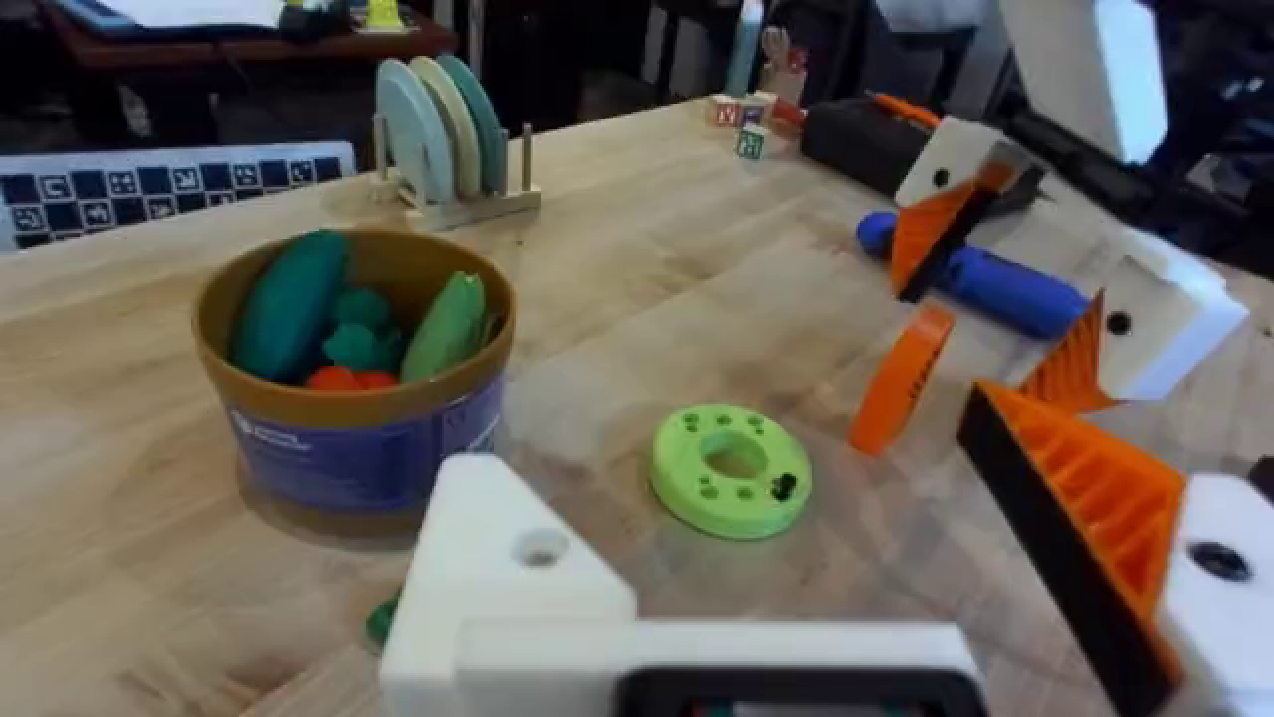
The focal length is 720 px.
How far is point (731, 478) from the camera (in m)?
0.378
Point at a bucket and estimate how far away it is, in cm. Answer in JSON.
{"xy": [359, 431], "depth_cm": 28.4}
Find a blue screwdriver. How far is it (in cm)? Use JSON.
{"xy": [988, 279], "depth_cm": 59.2}
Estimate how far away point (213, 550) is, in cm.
32.4
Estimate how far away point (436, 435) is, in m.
0.305
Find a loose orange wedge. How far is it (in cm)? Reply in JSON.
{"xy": [900, 379], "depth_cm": 40.5}
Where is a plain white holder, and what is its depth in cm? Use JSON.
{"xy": [498, 578], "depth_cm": 10.3}
